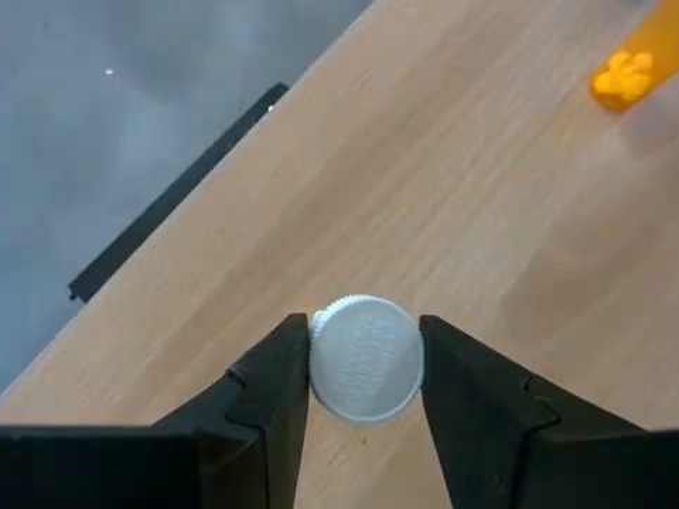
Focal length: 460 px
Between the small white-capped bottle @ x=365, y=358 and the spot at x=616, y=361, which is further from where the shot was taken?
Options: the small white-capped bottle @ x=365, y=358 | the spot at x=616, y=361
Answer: the spot at x=616, y=361
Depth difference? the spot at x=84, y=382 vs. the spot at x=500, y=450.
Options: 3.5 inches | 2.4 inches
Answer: 3.5 inches
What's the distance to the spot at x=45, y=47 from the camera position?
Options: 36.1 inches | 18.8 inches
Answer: 36.1 inches
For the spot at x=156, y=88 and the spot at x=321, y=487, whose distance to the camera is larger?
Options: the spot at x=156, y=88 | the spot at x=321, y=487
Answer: the spot at x=156, y=88
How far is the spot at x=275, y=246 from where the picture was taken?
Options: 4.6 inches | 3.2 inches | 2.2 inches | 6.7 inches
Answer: 6.7 inches
